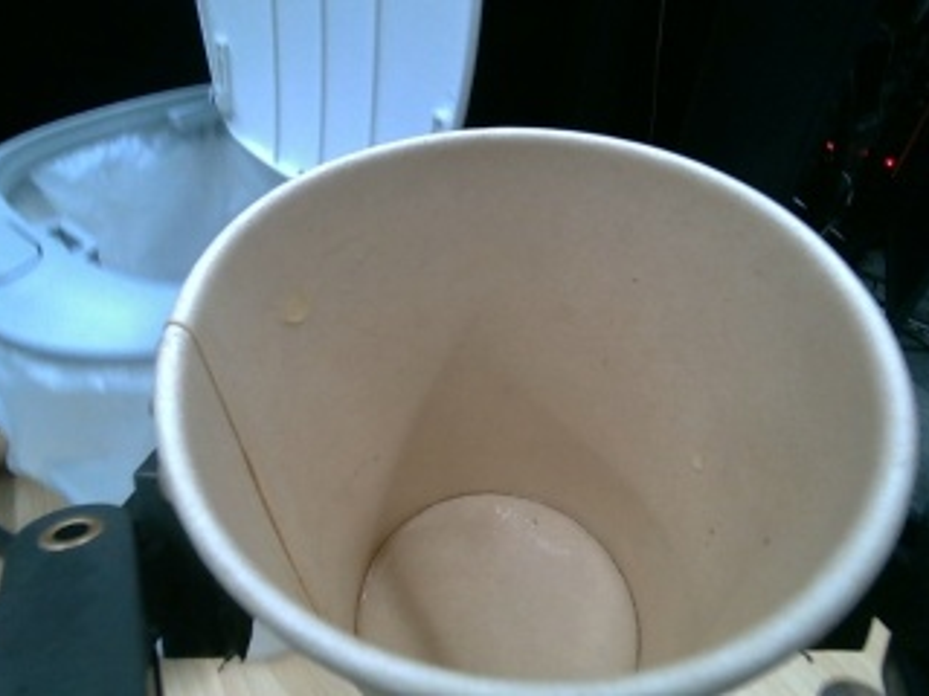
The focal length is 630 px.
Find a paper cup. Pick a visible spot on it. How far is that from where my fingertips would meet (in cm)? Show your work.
Where the fingertips would meet: at (483, 396), depth ≈ 11.2 cm
Paper cup: at (518, 421), depth ≈ 15.1 cm
Forward = object depth - fingertip depth = 15.1 - 11.2 = 3.9 cm
Right of the fingertips ≈ 1.1 cm
Down from the fingertips ≈ 0.9 cm
Distance = sqrt(forward^2 + right^2 + down^2) = sqrt(3.9^2 + 1.1^2 + 0.9^2) = 4.2 cm
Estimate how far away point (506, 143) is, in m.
0.10
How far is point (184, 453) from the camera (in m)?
0.06
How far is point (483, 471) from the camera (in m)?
0.16
